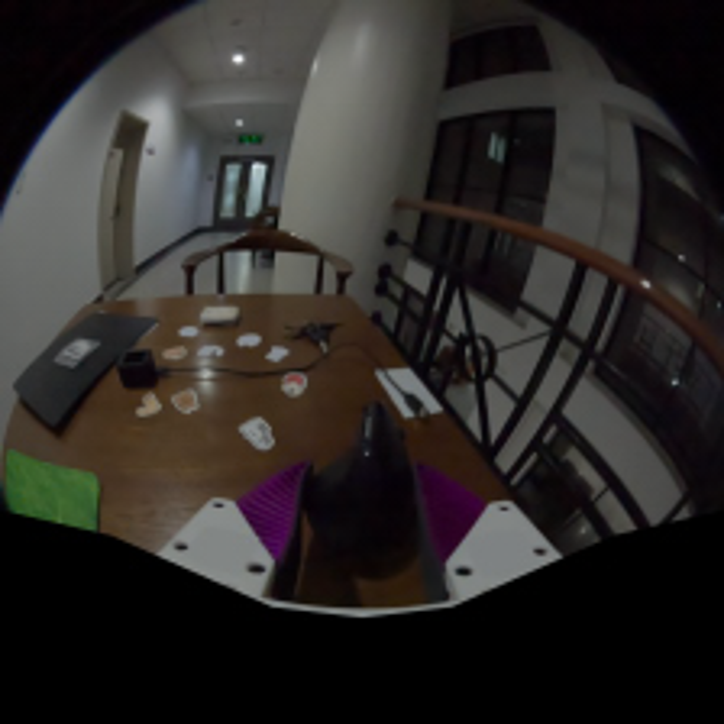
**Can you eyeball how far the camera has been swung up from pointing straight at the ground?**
59 deg

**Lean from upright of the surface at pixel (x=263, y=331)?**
90 deg

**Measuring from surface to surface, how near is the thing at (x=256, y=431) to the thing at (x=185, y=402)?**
6 centimetres

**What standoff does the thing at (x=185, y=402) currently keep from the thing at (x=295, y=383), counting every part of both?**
10 centimetres

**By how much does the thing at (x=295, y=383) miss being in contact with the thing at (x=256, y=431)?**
5 centimetres

